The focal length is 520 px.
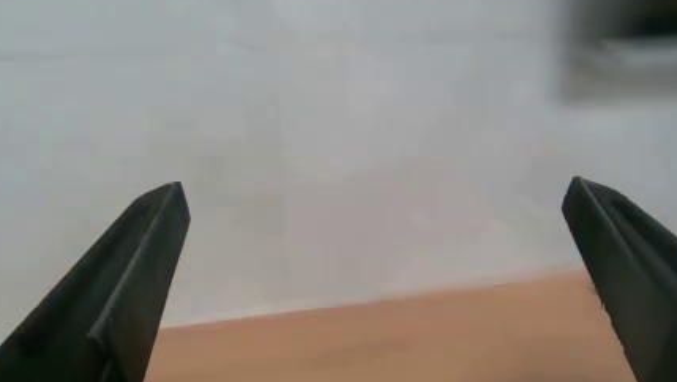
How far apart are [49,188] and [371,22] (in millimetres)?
459

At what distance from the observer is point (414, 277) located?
33.48 inches

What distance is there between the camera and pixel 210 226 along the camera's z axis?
0.72 m

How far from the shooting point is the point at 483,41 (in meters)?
0.70

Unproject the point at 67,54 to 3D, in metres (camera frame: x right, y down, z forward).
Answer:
(-0.311, -0.156, 0.586)

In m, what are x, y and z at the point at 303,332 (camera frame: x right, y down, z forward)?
(-0.053, 0.210, 0.747)

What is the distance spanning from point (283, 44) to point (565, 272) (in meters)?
0.67

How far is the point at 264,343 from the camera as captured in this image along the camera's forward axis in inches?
28.20

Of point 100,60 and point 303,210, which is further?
point 303,210

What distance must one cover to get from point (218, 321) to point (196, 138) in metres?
0.29

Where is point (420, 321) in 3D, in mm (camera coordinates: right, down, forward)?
(127, 203, 783)

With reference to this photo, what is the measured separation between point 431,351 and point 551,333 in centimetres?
20.6

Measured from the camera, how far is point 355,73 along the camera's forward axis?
67.9 cm

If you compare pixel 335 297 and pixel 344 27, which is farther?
pixel 335 297

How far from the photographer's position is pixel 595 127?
2.662ft

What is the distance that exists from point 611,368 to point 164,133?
0.70 meters

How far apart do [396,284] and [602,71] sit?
444 millimetres

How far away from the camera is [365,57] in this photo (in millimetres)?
673

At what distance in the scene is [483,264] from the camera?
0.88 m

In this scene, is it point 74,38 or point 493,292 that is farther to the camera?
point 493,292

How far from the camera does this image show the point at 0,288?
0.68 metres
